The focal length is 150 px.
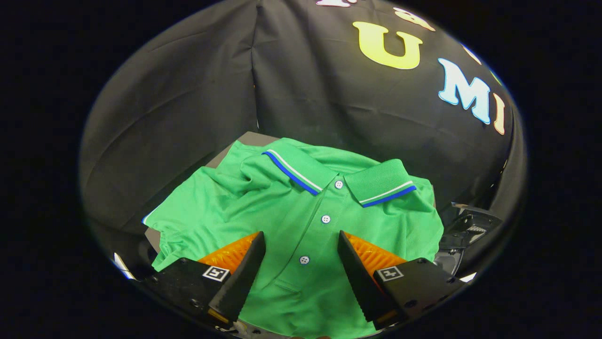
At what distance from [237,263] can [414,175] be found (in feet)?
3.007

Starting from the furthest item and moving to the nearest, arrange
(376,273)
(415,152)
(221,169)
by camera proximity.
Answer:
1. (415,152)
2. (221,169)
3. (376,273)

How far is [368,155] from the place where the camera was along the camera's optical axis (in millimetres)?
762

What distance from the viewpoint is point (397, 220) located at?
0.155m

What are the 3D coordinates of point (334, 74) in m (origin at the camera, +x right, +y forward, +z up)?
(0.125, 0.511, 0.497)

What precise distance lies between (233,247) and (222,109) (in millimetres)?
665

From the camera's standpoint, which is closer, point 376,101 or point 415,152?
point 376,101

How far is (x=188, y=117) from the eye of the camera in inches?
17.44

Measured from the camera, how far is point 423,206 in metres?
0.149

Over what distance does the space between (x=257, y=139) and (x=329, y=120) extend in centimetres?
50.3

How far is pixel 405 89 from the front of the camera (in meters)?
0.451

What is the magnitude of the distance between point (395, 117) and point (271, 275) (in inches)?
29.75

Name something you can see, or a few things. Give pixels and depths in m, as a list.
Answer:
- bright green short-sleeved polo shirt (263, 206): 0.168 m

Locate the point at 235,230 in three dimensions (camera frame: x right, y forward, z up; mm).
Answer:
(-76, 147, -69)

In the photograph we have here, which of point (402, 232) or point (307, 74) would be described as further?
point (307, 74)

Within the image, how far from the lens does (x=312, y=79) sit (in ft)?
1.785

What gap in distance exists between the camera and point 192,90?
382mm

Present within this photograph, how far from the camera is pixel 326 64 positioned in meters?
0.477
